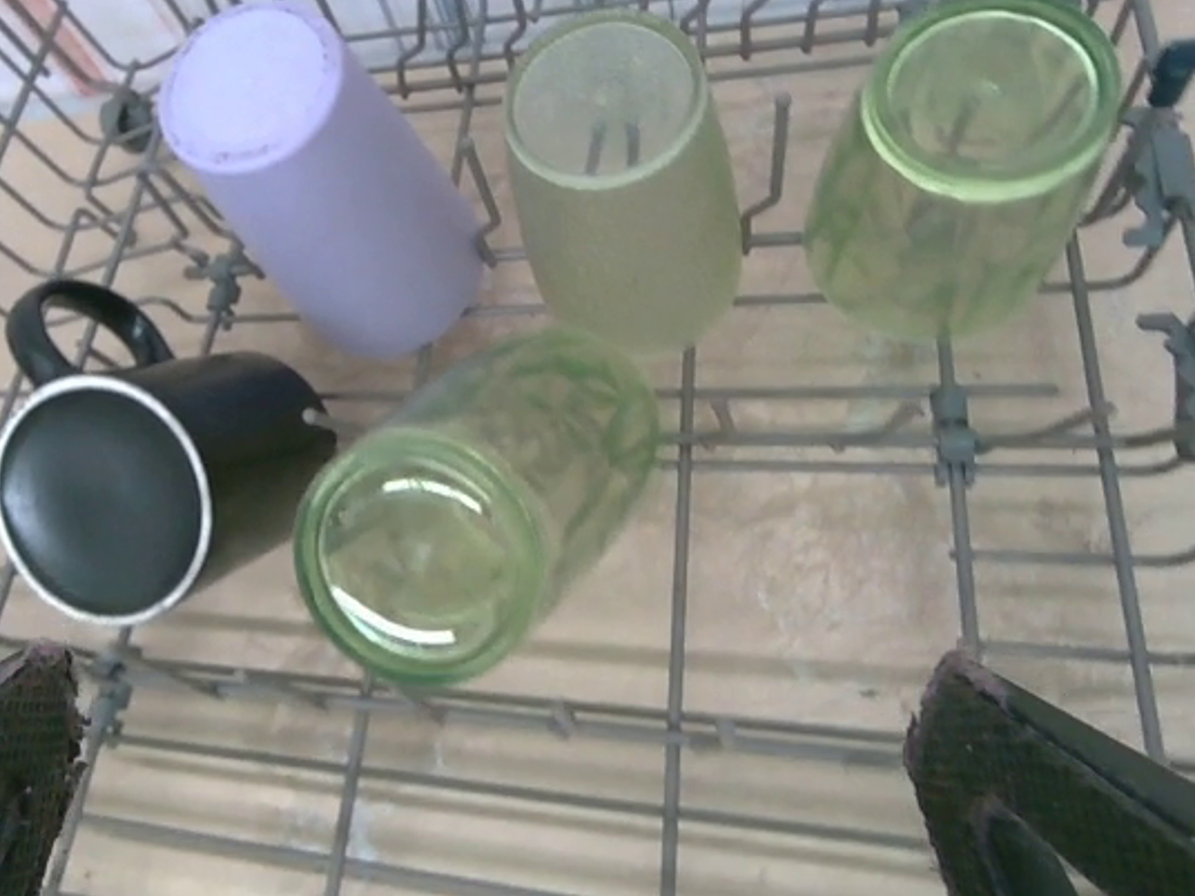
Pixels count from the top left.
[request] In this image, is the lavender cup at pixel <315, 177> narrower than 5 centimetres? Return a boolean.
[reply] false
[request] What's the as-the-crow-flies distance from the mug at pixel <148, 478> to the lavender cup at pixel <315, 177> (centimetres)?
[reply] They're about 10.5 centimetres apart.
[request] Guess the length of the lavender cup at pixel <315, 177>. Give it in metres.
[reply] I'd say 0.144 metres.
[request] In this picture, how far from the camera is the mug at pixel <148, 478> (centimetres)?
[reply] 26.9 centimetres.
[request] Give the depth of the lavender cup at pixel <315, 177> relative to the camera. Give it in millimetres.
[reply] Maybe 263 millimetres.
